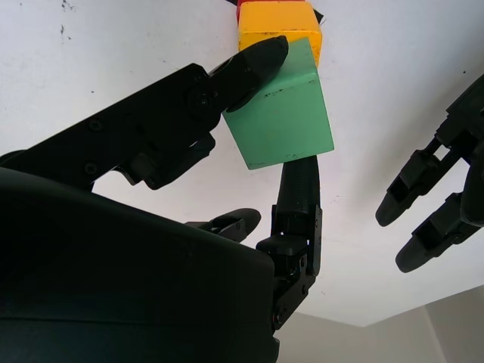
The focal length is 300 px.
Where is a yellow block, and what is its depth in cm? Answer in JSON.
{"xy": [265, 19], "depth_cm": 17.3}
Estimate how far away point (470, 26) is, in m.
0.250
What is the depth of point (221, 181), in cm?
40.6
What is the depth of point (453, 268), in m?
0.553
